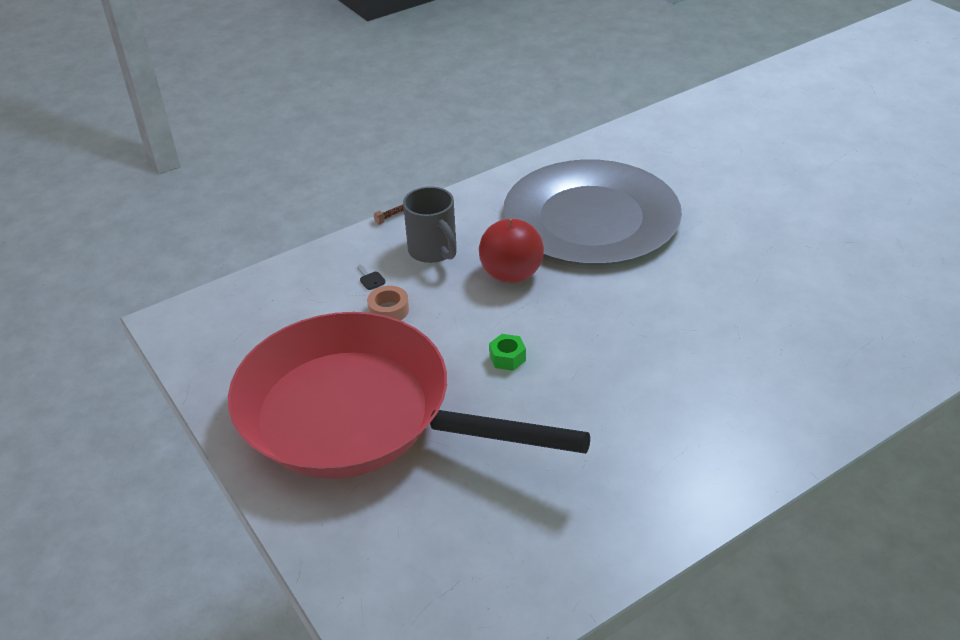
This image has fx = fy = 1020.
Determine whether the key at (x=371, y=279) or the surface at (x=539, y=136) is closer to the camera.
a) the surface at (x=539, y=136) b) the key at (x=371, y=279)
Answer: b)
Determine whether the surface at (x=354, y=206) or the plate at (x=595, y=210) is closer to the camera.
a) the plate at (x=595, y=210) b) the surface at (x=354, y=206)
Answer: a)
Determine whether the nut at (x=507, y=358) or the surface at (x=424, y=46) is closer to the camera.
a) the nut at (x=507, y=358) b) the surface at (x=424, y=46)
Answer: a)
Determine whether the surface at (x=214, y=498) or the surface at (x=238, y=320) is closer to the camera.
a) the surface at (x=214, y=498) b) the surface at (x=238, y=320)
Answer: b)
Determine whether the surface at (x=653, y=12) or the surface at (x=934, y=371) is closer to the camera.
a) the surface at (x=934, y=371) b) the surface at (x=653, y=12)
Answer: a)
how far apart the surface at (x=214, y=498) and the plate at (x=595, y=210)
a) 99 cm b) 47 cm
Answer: a)
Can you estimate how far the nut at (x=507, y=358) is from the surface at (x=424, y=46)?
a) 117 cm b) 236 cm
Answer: b)
